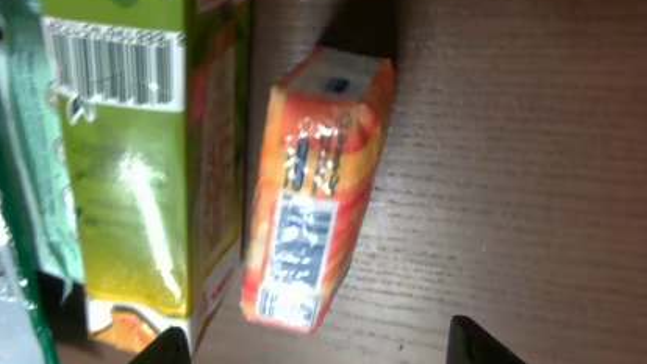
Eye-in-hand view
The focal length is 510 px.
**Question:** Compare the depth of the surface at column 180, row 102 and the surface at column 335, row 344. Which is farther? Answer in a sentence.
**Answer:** Ranking the surface at column 180, row 102 and the surface at column 335, row 344 by depth, the farther comes out as the surface at column 335, row 344.

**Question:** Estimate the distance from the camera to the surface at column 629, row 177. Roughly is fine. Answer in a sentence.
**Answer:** The camera sees the surface at column 629, row 177 at a depth of 164 mm.

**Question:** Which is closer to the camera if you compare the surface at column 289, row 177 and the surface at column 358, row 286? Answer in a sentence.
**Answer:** For the surface at column 289, row 177 versus the surface at column 358, row 286, closer to the camera is the surface at column 289, row 177.

